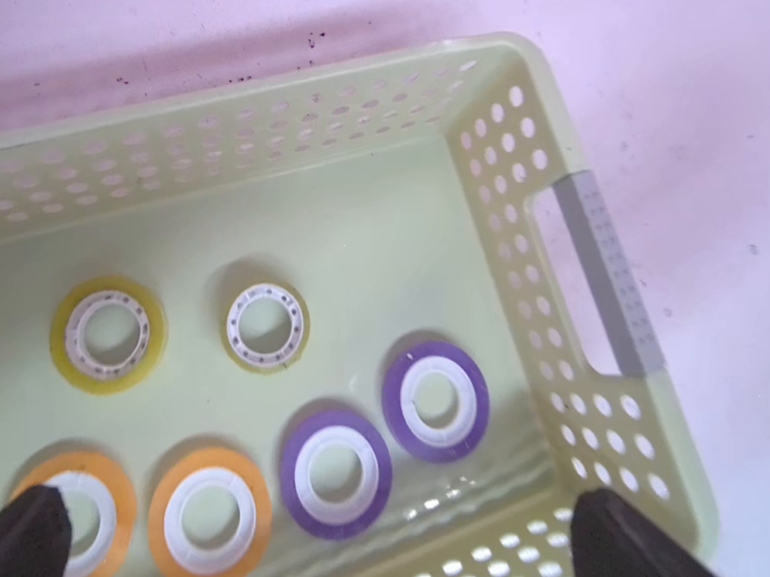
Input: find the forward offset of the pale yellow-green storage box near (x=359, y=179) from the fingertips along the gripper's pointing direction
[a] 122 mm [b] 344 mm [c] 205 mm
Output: c
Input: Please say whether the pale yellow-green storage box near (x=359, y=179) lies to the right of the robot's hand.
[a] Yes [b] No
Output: a
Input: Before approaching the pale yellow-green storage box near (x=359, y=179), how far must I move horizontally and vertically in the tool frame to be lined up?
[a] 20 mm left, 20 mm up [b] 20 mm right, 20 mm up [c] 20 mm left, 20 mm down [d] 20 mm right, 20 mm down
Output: d
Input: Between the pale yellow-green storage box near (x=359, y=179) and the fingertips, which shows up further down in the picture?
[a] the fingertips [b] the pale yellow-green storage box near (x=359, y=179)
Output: a
